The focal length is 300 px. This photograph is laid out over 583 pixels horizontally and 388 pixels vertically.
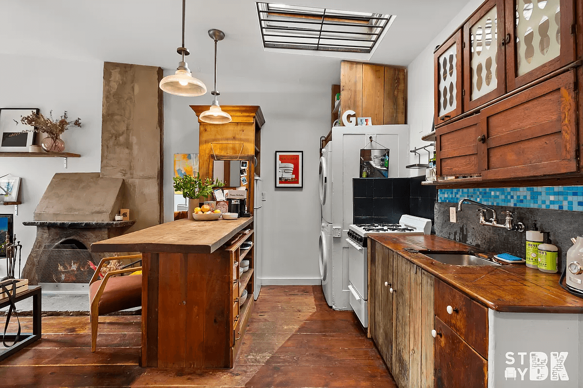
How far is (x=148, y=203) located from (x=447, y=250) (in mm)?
3488

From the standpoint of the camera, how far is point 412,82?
3.13 metres

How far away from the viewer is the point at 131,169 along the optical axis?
3.92m

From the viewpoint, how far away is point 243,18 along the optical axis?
2684 millimetres

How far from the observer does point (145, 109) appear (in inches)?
154

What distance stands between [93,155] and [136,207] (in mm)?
918

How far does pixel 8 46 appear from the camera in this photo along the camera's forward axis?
371 cm

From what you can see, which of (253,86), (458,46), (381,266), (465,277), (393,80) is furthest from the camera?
(253,86)

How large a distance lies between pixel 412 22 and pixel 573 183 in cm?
175

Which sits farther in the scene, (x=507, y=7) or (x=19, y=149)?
(x=19, y=149)

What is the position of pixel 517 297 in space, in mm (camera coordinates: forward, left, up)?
(1046, -783, -360)

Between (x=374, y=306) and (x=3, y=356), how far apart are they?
2.84 m

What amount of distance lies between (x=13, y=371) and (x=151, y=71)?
3387 millimetres

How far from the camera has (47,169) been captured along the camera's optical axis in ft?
13.1

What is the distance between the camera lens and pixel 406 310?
1.75 m

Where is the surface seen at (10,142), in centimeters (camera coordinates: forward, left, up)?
(389, 363, 66)

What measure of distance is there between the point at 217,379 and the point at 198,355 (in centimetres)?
22

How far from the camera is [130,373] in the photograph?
2.09m

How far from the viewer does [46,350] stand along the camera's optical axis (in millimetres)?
2395

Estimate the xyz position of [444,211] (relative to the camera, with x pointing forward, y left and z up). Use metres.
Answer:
(2.46, -1.25, -0.14)

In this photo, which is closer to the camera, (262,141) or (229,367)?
(229,367)

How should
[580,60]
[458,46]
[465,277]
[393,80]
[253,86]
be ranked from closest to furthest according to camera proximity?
[580,60] < [465,277] < [458,46] < [393,80] < [253,86]
